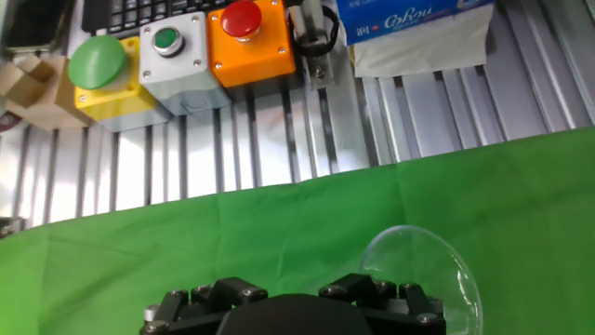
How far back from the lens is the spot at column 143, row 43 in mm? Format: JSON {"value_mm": 420}
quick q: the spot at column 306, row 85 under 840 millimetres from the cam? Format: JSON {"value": true}
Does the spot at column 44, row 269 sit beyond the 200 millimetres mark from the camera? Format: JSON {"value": true}
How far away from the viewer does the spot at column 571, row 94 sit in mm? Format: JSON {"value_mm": 394}
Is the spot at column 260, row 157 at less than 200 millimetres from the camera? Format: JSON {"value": false}
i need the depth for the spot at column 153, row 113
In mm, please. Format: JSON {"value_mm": 448}
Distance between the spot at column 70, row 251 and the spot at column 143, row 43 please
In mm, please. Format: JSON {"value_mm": 221}
